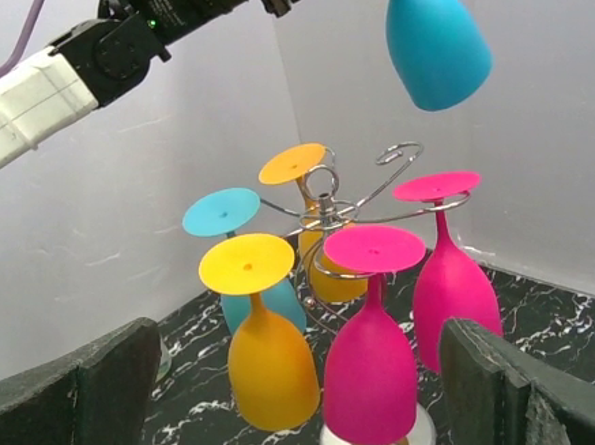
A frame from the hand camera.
Input: Estimate depth: the spot at 191,343. [meters] Tell me briefly.
Output: Roughly 0.895 m.
Input: Depth of the spot at 230,67 from the viewer in meters? Tell me briefly.
Output: Depth: 1.009 m.
Input: Give an estimate of the distance between the spot at 19,261 and the spot at 222,146. [meters] Tell me briefly.
Output: Somewhere around 0.400 m.
Input: Are the camera and the spot at 222,146 more than 0.5 m apart? Reply YES or NO.
Output: YES
Input: Depth reading at the spot at 19,261 in meters? Answer in a sentence.
Output: It's roughly 0.833 m from the lens.
Input: Range to the spot at 120,172 in meters? Answer in a sentence.
Output: The depth is 0.909 m.
Input: please estimate depth for the spot at 274,68
[meters] Answer in a sentence.
Output: The camera is 1.074 m from the spot at 274,68.
Input: How far is the spot at 181,339 from where the picture was taken in meters? Tell me briefly.
Output: Roughly 0.909 m from the viewpoint.
